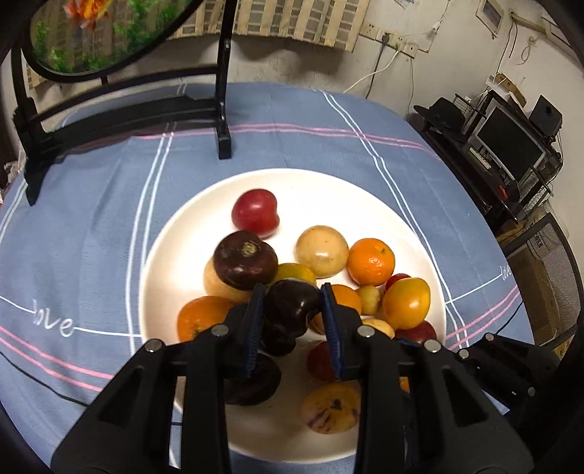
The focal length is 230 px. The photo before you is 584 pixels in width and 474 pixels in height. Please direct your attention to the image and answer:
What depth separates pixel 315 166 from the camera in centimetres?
27.8

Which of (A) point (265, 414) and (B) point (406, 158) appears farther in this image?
(B) point (406, 158)

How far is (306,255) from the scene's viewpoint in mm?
177

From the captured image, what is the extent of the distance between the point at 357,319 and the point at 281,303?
0.037 metres

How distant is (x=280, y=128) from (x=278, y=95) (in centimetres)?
13.0

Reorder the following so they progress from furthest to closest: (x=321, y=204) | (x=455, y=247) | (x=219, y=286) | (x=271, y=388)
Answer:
(x=455, y=247) > (x=321, y=204) > (x=219, y=286) > (x=271, y=388)

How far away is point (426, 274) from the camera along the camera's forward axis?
19.1 centimetres

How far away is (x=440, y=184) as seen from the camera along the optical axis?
0.320 m

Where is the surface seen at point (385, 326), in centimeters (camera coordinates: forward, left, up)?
(13.8, -6.7, -6.7)

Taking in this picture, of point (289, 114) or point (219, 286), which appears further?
point (289, 114)

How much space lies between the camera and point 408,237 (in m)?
0.210

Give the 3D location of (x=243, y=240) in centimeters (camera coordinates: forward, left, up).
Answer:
(14.0, 3.1, -0.6)

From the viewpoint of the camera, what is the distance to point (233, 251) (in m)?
0.133

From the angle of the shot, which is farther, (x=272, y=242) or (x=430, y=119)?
(x=430, y=119)

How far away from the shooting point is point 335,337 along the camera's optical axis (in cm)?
7.9

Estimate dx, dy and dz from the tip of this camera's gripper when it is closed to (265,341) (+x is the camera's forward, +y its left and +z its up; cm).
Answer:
(0.1, 1.7, -3.6)

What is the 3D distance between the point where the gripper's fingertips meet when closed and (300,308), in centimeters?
2.9

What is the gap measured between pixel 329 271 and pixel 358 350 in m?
0.107

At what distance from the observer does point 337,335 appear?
79mm

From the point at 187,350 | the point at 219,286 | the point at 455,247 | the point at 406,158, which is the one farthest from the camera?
the point at 406,158

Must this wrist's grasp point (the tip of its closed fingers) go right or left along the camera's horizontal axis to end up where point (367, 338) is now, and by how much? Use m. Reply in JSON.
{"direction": "right", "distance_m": 0.029}

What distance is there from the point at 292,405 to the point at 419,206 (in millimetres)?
280

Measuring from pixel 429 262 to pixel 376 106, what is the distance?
43.0 cm

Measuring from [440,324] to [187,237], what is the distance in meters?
0.233

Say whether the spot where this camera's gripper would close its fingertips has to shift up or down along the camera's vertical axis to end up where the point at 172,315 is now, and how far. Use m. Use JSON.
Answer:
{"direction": "down", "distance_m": 0.026}

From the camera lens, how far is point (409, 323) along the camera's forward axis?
0.447 feet

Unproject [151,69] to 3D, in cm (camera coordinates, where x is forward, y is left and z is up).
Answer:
(58.5, 56.0, 65.1)
